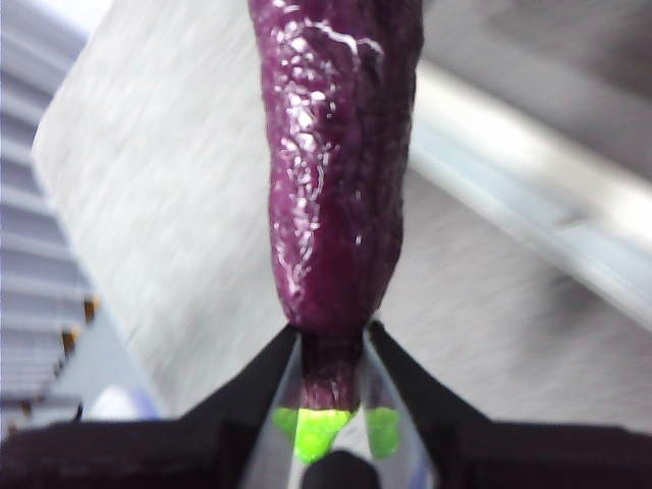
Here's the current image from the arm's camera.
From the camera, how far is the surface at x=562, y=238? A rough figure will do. Estimated at 24 centimeters.
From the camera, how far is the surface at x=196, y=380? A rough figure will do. Estimated at 34 centimeters.
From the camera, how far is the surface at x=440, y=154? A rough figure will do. Estimated at 28 centimeters.
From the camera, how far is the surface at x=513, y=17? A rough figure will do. Estimated at 27 centimeters.
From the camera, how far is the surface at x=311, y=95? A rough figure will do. Estimated at 10 centimeters.
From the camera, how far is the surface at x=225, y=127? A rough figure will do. Estimated at 38 centimeters.
